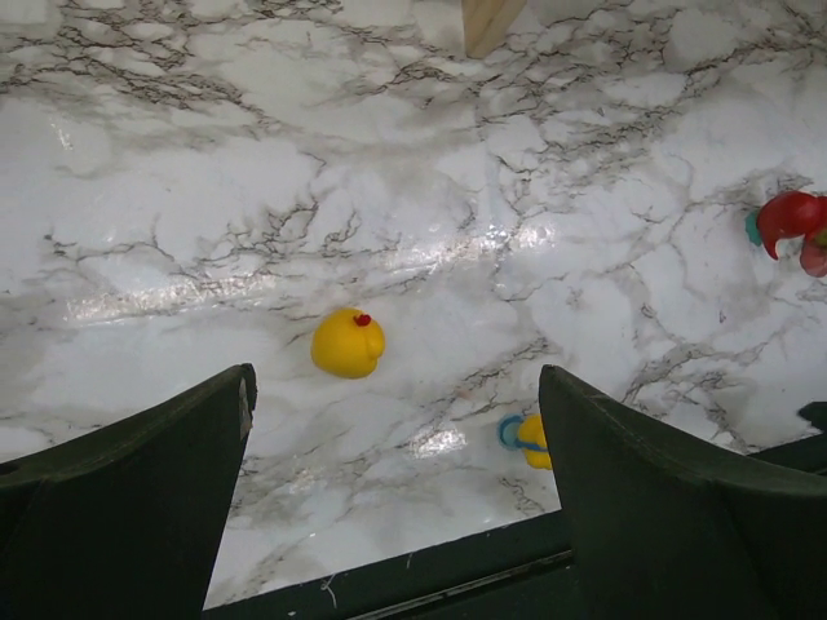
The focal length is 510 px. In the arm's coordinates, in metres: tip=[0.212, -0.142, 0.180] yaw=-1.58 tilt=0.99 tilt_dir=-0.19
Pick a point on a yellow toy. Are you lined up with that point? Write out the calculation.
Yellow toy: pixel (349, 341)
Going straight down, the gripper lands at: (341, 373)
Error right in the image ~ 0.003 m
Error up in the image ~ 0.016 m
Image right, in the arm's axes = (cos(yaw), sin(yaw)) = (cos(-1.58), sin(-1.58)) = (-0.009, -1.000)
Image up, in the arm's axes = (-sin(yaw), cos(yaw)) = (1.000, -0.009)
Move = error right * image right + error up * image up = 0.003 * (-0.009, -1.000) + 0.016 * (1.000, -0.009) = (0.016, -0.003) m
Goal = tip + move = (0.212, -0.142) + (0.016, -0.003) = (0.228, -0.145) m
Length of the move = sqrt(0.016**2 + (-0.003)**2) = 0.016 m
Lined up (within 0.02 m)? 0.016 < 0.02, so yes
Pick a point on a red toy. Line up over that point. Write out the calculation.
Red toy: pixel (794, 213)
Going straight down, the gripper lands at: (341, 373)
Error right in the image ~ 0.323 m
Error up in the image ~ 0.111 m
Image right, in the arm's axes = (cos(yaw), sin(yaw)) = (cos(-1.58), sin(-1.58)) = (-0.009, -1.000)
Image up, in the arm's axes = (-sin(yaw), cos(yaw)) = (1.000, -0.009)
Move = error right * image right + error up * image up = 0.323 * (-0.009, -1.000) + 0.111 * (1.000, -0.009) = (0.108, -0.324) m
Goal = tip + move = (0.212, -0.142) + (0.108, -0.324) = (0.320, -0.466) m
Length of the move = sqrt(0.108**2 + (-0.324)**2) = 0.342 m
Lined up before the move (within 0.02 m)? 0.342 >= 0.02, so no
